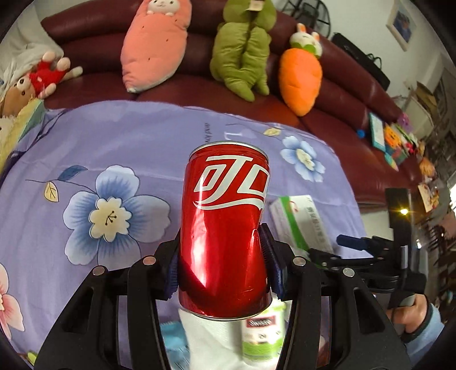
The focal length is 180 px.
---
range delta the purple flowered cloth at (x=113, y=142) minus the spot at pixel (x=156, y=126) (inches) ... -1.7
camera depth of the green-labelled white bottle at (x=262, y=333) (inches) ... 5.0
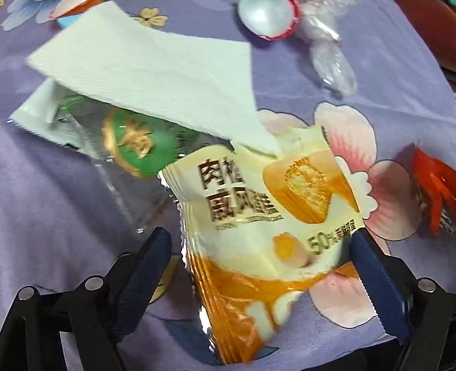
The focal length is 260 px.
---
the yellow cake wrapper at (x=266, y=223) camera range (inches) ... 4.1
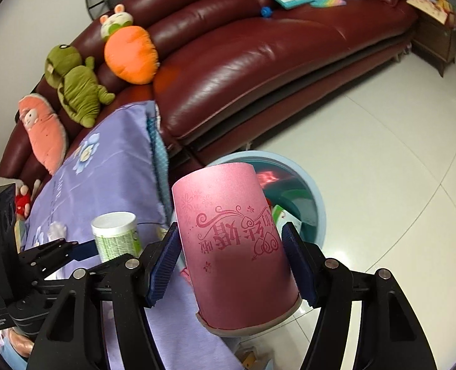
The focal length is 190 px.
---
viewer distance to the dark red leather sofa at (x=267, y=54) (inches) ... 18.5
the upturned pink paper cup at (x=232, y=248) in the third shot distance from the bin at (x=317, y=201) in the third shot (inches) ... 7.1
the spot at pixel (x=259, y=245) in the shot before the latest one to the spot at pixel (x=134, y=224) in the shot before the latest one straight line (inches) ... 3.0
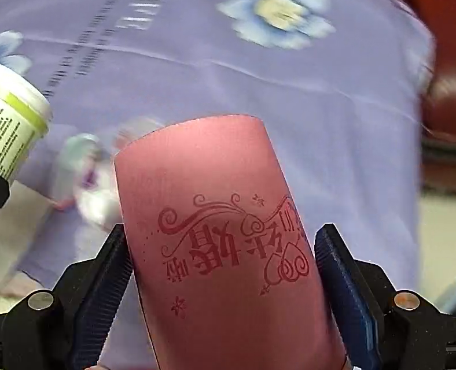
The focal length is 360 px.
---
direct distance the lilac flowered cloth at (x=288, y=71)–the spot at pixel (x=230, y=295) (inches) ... 12.1
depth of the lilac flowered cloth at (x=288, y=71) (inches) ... 13.9
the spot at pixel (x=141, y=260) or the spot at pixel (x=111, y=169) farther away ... spot at pixel (x=111, y=169)
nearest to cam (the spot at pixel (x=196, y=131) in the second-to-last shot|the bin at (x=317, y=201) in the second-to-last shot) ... bin at (x=317, y=201) in the second-to-last shot
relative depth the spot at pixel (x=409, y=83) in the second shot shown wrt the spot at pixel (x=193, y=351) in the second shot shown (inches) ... 4.2
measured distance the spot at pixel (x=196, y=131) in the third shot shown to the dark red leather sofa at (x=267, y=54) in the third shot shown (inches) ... 12.6
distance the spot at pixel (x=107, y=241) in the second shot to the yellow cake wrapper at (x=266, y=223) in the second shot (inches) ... 3.6
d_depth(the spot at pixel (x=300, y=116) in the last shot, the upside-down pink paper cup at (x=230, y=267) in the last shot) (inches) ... 9.1
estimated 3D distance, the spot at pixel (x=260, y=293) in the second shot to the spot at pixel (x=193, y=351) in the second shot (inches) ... 2.6
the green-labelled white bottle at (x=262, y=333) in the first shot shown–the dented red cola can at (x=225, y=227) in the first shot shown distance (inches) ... 5.7
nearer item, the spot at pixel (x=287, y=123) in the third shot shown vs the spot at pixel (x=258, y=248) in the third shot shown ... spot at pixel (x=258, y=248) in the third shot shown
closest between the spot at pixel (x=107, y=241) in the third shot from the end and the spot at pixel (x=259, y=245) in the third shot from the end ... spot at pixel (x=259, y=245) in the third shot from the end
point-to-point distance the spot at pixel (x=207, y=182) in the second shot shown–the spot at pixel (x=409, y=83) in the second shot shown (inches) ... 10.8
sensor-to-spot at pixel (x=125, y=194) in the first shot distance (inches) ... 8.8
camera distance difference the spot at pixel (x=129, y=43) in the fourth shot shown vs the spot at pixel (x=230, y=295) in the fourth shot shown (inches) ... 11.7
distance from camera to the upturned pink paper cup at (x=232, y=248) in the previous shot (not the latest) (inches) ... 3.6
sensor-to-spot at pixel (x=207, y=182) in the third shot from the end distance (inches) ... 4.1
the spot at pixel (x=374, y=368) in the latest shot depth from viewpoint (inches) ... 2.6
